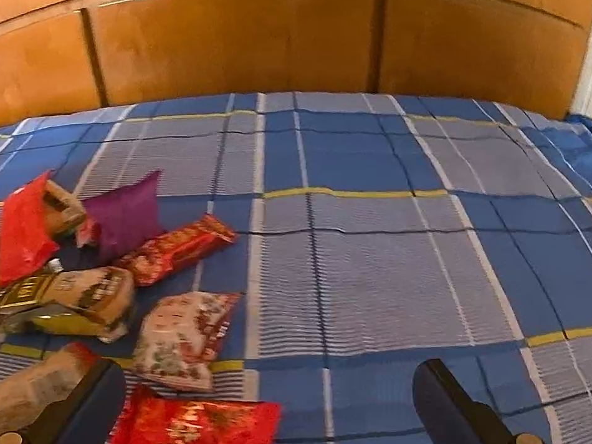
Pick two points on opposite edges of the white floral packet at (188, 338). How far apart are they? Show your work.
Physical size ≈ 4.3 cm
Opposite edges: (140, 325), (218, 347)
Size in pixels = √((218 − 140)² + (347 − 325)²) = 81 px
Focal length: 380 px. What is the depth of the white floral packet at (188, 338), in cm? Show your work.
Distance = focal length × physical size / size in pixels = 380 × 4.3 / 81 = 20.2 cm
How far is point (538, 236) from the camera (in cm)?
27.1
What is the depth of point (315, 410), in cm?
18.1
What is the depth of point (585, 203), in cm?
30.1
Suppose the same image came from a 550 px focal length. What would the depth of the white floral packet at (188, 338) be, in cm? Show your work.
Distance = focal length × physical size / size in pixels = 550 × 4.3 / 81 = 29.2 cm
